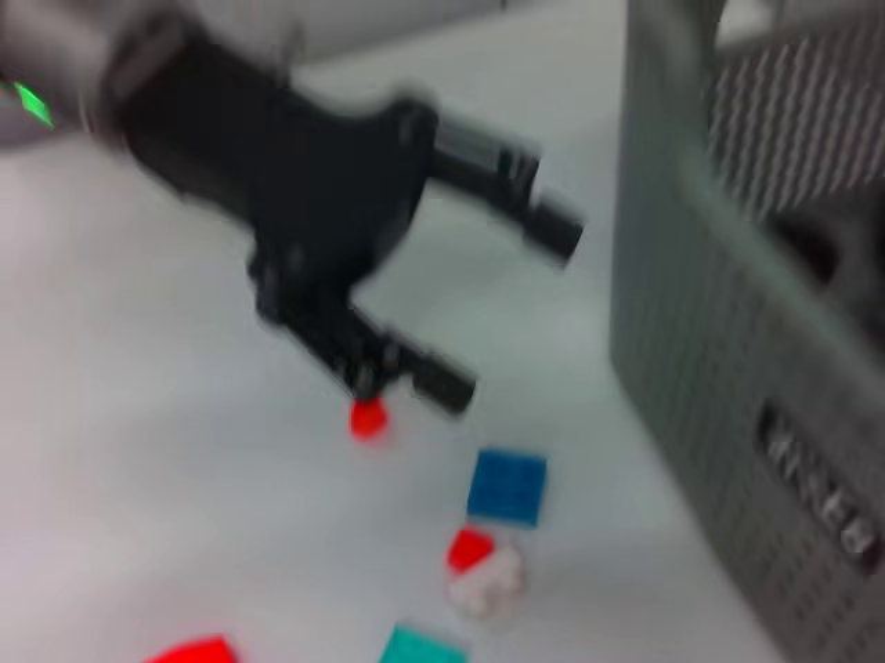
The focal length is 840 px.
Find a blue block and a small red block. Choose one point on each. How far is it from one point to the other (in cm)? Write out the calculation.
Blue block: pixel (508, 479), depth: about 37.8 cm
Small red block: pixel (472, 546), depth: about 35.9 cm
Gap in the image plane: about 3.0 cm
Depth gap = 37.8 - 35.9 = 1.9 cm
Distance = sqrt(gap in the image plane^2 + depth gap^2) = sqrt(3.0^2 + 1.9^2) = 3.6 cm
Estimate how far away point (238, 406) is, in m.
0.43
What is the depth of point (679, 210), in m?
0.27
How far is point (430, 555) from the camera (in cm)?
36.9
